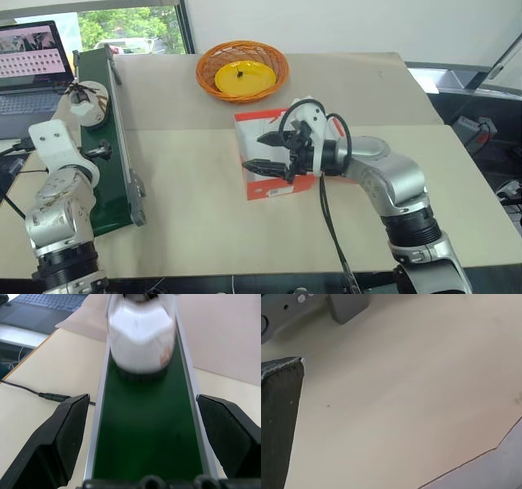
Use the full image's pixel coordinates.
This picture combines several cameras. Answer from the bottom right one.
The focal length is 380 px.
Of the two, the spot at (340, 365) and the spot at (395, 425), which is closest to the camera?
spot at (395, 425)
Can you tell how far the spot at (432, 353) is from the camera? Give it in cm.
34.7
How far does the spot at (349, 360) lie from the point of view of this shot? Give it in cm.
35.7
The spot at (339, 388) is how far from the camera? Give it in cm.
33.8
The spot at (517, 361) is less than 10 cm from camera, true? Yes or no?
No.
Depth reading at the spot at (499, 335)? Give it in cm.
34.8
